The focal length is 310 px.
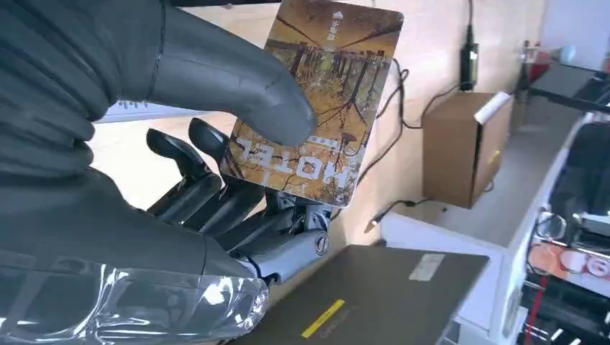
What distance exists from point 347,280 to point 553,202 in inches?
21.07

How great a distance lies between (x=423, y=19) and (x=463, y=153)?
0.288 m

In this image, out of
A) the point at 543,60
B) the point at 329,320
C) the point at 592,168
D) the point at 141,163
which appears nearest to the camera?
the point at 141,163

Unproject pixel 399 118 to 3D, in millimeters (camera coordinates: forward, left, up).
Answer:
(625, -189, 113)

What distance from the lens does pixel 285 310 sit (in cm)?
45.1

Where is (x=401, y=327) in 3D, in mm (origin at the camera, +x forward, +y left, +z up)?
(327, -101, -161)

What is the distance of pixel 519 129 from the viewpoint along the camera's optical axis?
4.789 ft

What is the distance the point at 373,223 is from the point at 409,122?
229mm

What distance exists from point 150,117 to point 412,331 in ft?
1.080

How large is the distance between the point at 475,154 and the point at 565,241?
0.282 metres

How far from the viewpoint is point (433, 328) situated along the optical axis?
0.308 meters

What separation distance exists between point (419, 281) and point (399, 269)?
4.6 cm

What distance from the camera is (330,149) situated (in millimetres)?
118

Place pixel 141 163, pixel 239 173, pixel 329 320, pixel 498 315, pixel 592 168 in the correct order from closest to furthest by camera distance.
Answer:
pixel 239 173 < pixel 141 163 < pixel 329 320 < pixel 498 315 < pixel 592 168

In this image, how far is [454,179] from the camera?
710 mm

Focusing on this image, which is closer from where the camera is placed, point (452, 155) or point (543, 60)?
point (452, 155)

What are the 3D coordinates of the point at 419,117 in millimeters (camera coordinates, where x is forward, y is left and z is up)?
(692, -254, 127)

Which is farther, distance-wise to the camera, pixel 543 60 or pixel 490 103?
pixel 543 60

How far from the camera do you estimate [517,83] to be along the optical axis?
124.9 centimetres

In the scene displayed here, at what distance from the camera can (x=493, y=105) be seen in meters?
0.672

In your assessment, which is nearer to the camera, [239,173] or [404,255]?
[239,173]

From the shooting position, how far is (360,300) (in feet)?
1.324

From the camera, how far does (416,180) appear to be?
759mm
